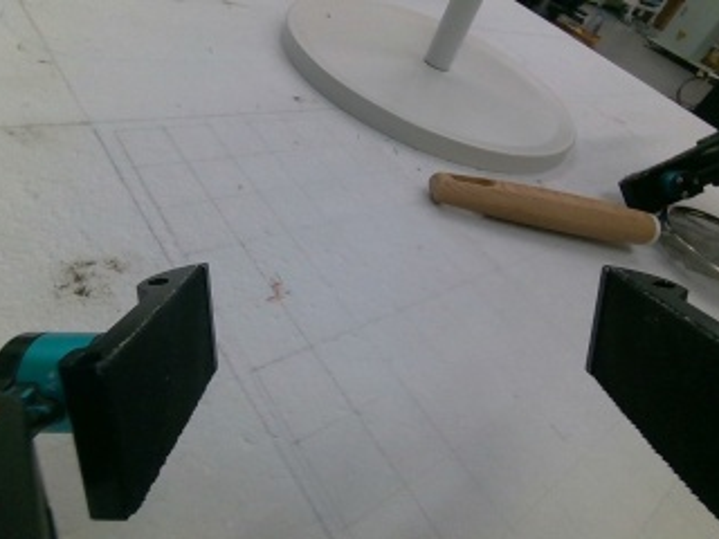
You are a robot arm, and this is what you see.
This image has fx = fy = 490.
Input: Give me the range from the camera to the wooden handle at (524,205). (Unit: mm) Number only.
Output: 231
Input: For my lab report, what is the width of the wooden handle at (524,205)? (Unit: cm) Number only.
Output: 1.8
